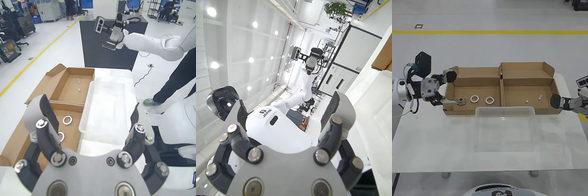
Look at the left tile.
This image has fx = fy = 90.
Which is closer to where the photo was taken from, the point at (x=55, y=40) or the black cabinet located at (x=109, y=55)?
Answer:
The black cabinet located at (x=109, y=55) is closer.
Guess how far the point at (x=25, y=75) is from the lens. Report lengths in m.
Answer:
About 1.788 m.
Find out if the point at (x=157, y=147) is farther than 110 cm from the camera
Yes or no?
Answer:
No.
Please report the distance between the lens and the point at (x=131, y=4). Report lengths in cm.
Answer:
465.4 cm from the camera.
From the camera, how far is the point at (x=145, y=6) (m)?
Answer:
4.889 m.
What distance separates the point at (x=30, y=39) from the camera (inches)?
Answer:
About 119.6 in from the camera.
